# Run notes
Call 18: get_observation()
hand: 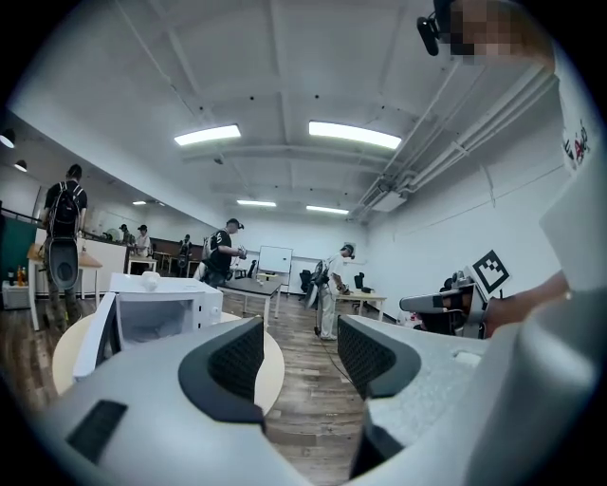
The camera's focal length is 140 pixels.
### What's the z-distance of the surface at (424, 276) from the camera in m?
2.34

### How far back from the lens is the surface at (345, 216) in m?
5.46

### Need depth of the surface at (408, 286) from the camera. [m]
2.78

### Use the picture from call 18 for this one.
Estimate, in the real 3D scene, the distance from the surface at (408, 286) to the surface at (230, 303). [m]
4.29

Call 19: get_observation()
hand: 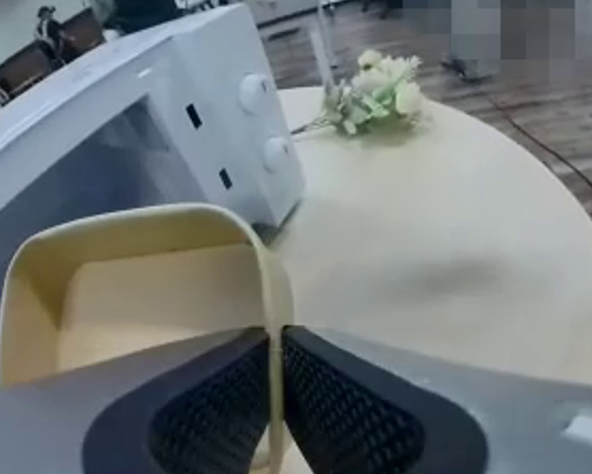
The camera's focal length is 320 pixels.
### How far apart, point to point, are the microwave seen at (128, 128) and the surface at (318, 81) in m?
2.47

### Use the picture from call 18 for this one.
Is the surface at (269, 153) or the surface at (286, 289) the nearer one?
surface at (269, 153)

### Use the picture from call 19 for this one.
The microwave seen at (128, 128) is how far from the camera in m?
0.29

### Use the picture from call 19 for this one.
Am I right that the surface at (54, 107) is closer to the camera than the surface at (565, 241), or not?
yes

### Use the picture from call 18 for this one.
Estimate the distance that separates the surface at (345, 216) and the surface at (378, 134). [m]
4.10

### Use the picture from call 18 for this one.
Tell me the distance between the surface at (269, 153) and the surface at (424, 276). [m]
4.20

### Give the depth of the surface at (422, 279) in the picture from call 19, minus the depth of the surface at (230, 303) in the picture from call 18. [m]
-2.95

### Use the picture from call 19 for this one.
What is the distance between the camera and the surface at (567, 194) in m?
0.32

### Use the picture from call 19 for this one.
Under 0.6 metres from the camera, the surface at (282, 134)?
yes

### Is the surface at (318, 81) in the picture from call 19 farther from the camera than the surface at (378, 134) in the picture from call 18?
yes

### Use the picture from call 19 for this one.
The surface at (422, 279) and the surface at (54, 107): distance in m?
0.35

